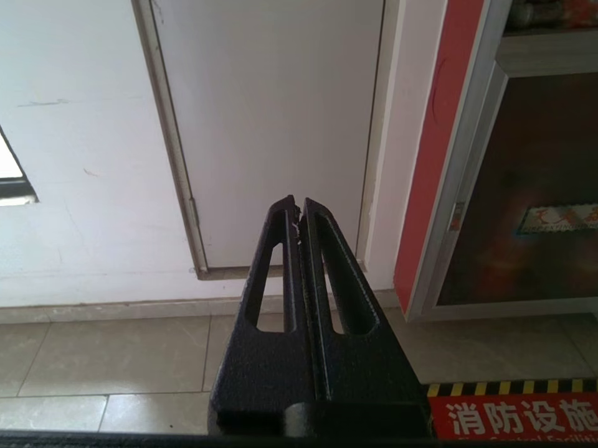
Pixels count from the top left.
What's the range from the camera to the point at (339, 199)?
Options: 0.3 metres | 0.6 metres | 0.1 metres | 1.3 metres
1.3 metres
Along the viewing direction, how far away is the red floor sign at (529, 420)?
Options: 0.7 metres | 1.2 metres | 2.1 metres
1.2 metres
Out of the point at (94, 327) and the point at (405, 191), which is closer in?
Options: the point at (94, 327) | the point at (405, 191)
the point at (405, 191)
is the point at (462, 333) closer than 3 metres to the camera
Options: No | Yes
Yes
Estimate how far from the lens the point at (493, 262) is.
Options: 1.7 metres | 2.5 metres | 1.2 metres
1.2 metres
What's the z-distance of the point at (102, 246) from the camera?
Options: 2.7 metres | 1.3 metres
1.3 metres
